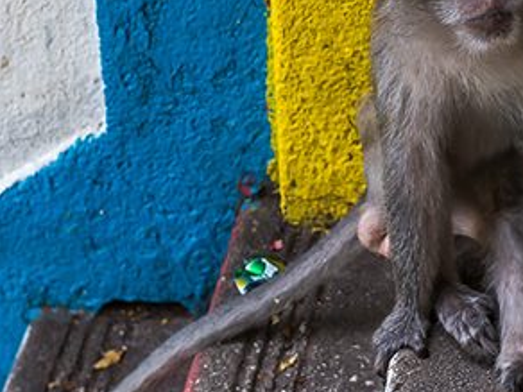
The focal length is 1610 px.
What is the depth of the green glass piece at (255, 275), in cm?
369.5
